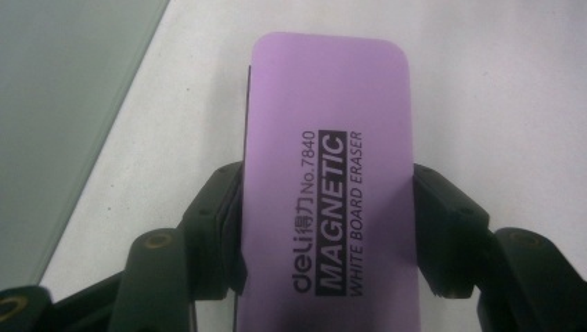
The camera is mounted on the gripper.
Prompt: Tell me the distance from the viewpoint to the purple eraser at <330, 187>. (in centimeters)
Response: 7.5 cm

Prompt: Tell me the distance from the viewpoint to the surface at <125, 242>. (in centimeters)
Response: 10.6 cm

Prompt: Tell me the distance from the viewpoint to the surface at <424, 204>. (in centimeters)
Response: 7.5 cm

